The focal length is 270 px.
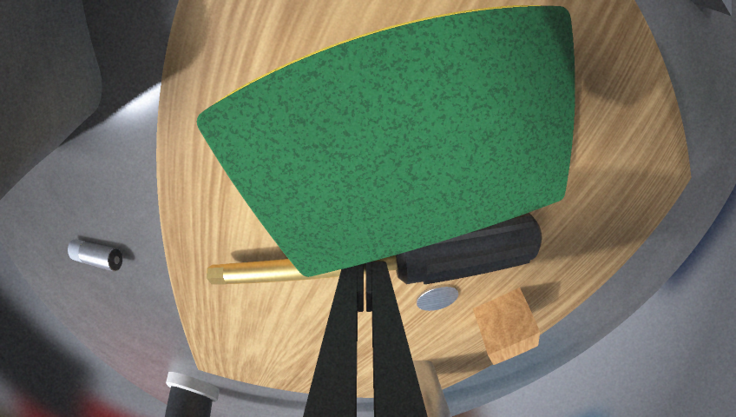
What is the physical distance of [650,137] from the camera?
83 millimetres

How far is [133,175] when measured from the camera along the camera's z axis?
0.083 m

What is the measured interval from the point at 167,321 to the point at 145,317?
2.9 cm

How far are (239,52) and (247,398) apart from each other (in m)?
0.488

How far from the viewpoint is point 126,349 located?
9.26 inches

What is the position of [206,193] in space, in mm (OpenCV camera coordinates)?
(-63, -6, 90)

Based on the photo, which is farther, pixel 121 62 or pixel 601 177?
pixel 601 177

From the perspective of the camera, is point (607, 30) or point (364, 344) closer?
point (607, 30)

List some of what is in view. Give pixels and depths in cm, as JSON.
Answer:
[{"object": "coin", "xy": [437, 297], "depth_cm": 14.1}, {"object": "battery", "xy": [95, 254], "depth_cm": 9.6}, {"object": "screwdriver", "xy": [420, 262], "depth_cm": 9.1}, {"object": "sponge", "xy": [404, 135], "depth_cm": 5.6}, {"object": "block", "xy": [507, 326], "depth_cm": 13.7}]

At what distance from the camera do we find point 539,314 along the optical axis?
18.6 cm

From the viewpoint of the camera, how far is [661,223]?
0.451 feet

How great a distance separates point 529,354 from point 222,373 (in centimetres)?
39.4

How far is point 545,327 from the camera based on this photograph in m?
0.212

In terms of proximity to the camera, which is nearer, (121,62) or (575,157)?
(121,62)

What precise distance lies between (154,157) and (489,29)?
11.6 cm

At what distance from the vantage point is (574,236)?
124mm

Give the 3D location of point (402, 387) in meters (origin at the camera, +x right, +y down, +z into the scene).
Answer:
(0.008, 0.043, 0.054)

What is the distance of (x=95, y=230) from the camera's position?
0.099m
